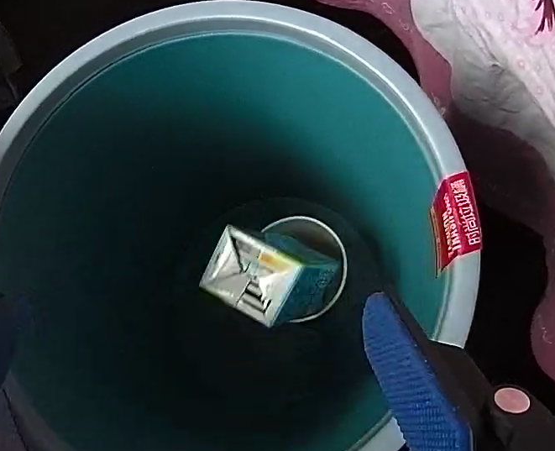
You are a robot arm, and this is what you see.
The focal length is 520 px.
> how far away is the spot at (205,17) from the camera in this shot
Give it in cm. A rough figure will do. Don't use digits.
twenty-three centimetres
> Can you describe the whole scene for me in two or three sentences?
The camera looks down into a round bin with a teal inside and a grey rim, which has a red label stuck to it. A small carton rests at the bottom by a pale ring, and a gripper finger with a blue ribbed pad reaches in from the lower right. Pink and white patterned fabric lies beside the bin against a dark background.
> Is it more than 20 centimetres from the camera to the spot at (97,343)? (yes/no)
yes
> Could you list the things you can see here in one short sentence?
I can see a teal bin with a grey rim and a red label, a small carton, a white ring, blue-padded gripper fingers and some pink and white patterned fabric.
> Tell me the distance between the camera and the spot at (49,128). Give it in cm. A rough figure will do. Don't use digits.
twenty-five centimetres
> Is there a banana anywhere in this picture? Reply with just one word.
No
> the small carton at (271,273) vs the spot at (27,37), which is further away
the spot at (27,37)
